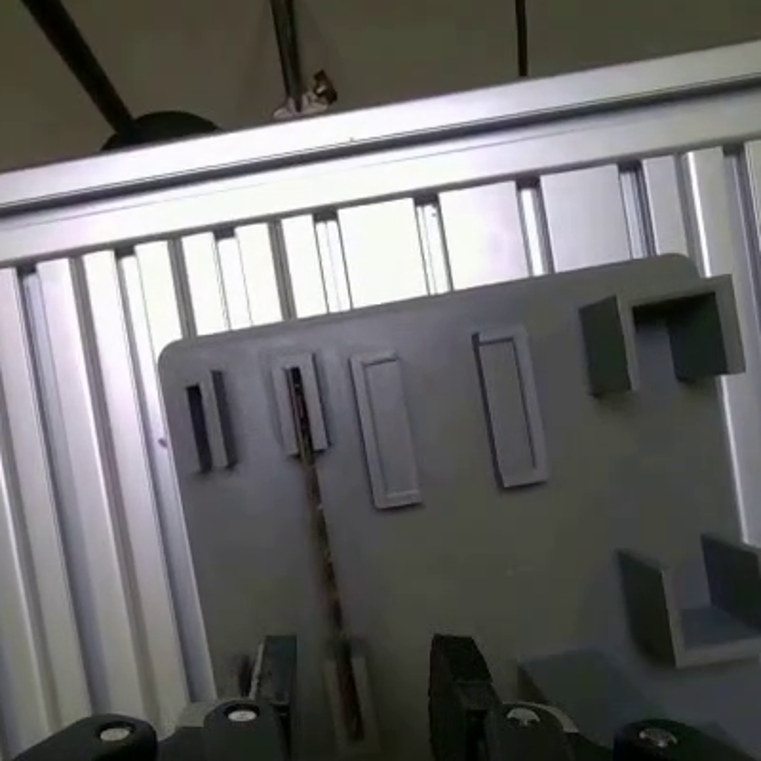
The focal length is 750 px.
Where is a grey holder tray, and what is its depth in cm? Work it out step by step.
Position in the image: (522, 446)
Opposite edges: (204, 618), (734, 523)
Apparent size = √((734 − 204)² + (618 − 523)²) = 538 px
Physical size ≈ 20.5 cm
Distance = focal length × physical size / apparent size = 750 × 20.5 / 538 = 28.6 cm
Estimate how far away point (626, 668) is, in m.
0.285
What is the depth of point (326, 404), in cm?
28.3
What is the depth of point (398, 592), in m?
0.287
